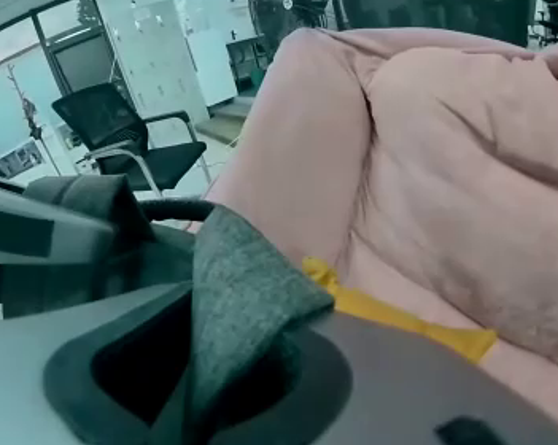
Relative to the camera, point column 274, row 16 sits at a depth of 3.02 metres.
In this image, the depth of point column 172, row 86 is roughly 2.61 metres.
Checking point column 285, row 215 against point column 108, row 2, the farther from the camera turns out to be point column 108, row 2.
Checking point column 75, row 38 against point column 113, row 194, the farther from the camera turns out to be point column 75, row 38.
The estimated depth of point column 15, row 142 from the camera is 2.04 metres.
